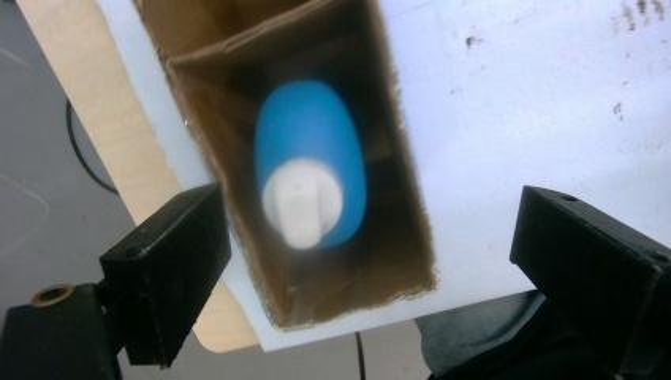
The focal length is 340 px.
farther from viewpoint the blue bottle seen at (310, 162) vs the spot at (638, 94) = The spot at (638, 94).
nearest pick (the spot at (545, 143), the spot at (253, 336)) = The spot at (545, 143).
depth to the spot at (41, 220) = 1.177m.
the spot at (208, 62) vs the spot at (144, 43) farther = The spot at (144, 43).
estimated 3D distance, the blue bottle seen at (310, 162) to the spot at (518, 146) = 0.253m.
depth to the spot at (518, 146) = 0.315m.
